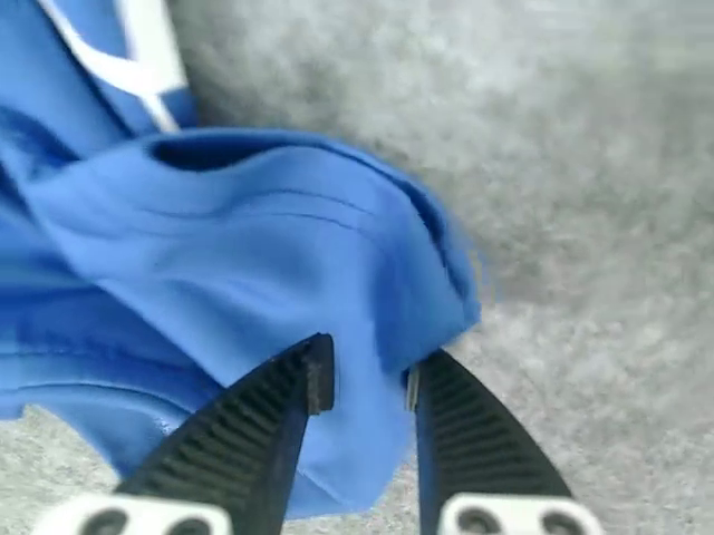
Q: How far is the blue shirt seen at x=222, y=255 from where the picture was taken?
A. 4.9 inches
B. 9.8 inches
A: A
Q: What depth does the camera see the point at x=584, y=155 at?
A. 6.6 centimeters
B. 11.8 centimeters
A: B
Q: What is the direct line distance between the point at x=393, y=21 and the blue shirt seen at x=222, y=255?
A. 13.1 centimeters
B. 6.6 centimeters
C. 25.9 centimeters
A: B
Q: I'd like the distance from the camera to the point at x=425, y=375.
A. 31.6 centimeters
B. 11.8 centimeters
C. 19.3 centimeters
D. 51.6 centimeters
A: B
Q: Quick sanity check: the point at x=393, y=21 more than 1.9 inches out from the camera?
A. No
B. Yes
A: B
